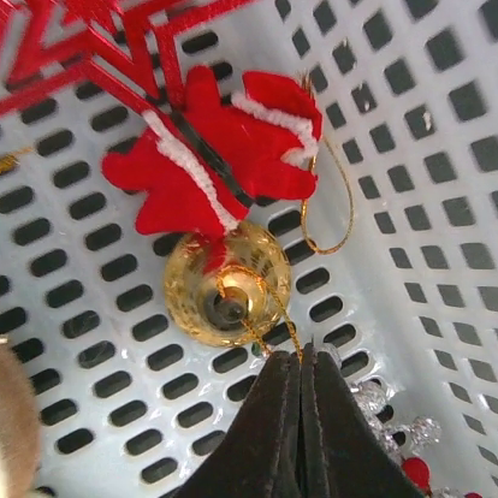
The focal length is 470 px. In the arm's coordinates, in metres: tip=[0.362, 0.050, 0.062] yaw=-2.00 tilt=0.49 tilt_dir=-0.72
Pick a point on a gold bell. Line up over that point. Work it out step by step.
Gold bell: pixel (209, 316)
Spot straight below the gripper: (283, 330)
Error right in the picture ≈ -0.020 m
Error up in the picture ≈ 0.010 m
Picture right, in the arm's axes = (cos(yaw), sin(yaw)) = (cos(-2.00), sin(-2.00)) = (-0.416, -0.909)
Picture up, in the arm's axes = (-sin(yaw), cos(yaw)) = (0.909, -0.416)
Move = error right · picture right + error up · picture up = -0.020 · (-0.416, -0.909) + 0.010 · (0.909, -0.416) = (0.017, 0.014) m
New position = tip + move = (0.362, 0.050) + (0.017, 0.014) = (0.379, 0.064) m
Length of the move = √(0.017² + 0.014²) = 0.022 m
Lined up already (within 0.02 m)? 0.022 ≥ 0.02, so no
